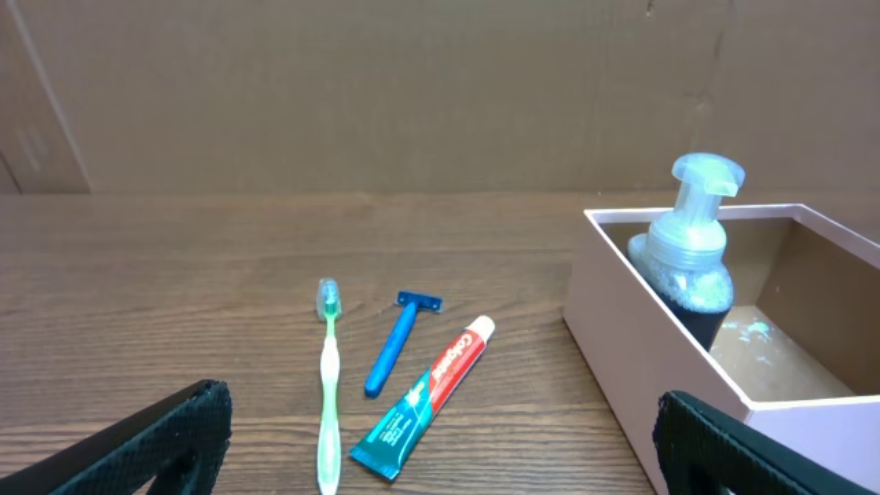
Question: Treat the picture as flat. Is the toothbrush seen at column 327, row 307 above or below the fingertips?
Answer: Above.

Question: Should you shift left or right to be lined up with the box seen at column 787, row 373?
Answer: Right.

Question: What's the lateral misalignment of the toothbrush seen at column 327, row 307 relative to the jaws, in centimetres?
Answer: Left: 9.4cm.

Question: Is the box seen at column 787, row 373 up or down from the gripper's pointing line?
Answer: Down.

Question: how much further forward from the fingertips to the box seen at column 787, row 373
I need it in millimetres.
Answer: 188mm.

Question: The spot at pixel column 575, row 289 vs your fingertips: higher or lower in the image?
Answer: Higher.

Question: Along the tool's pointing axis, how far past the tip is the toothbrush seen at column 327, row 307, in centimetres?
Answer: 24.2cm.

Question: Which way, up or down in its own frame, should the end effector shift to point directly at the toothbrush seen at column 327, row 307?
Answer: Down.

